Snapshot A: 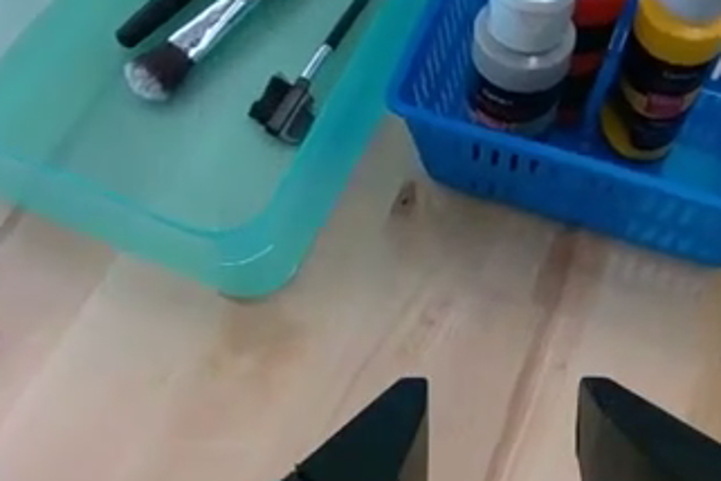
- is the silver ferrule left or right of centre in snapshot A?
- Left.
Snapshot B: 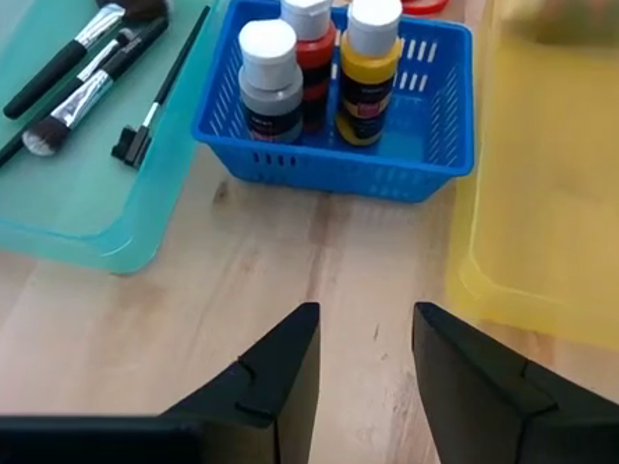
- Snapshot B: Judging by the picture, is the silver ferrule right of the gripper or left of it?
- Left.
